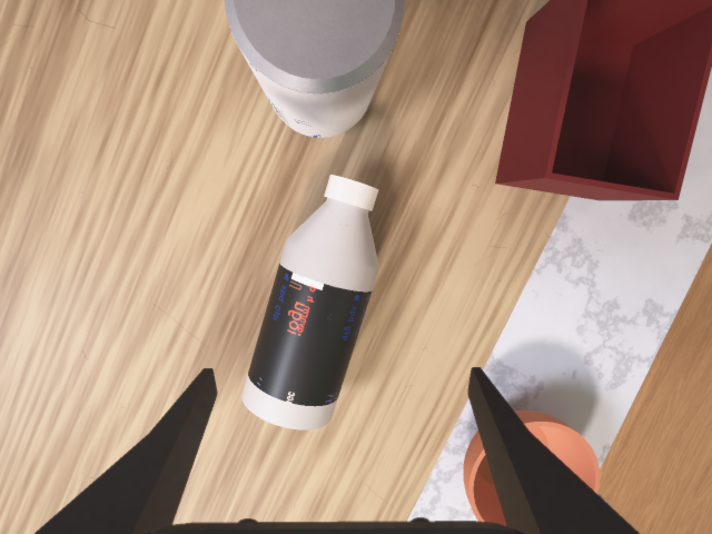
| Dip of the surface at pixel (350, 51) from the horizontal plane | 0 degrees |
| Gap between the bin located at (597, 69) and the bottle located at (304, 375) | 8.2 centimeters |
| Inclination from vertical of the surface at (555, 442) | 38 degrees |
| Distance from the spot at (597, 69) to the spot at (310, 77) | 22.1 centimeters |
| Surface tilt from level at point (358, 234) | 42 degrees |
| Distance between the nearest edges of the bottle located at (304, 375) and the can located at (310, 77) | 2.5 centimeters |
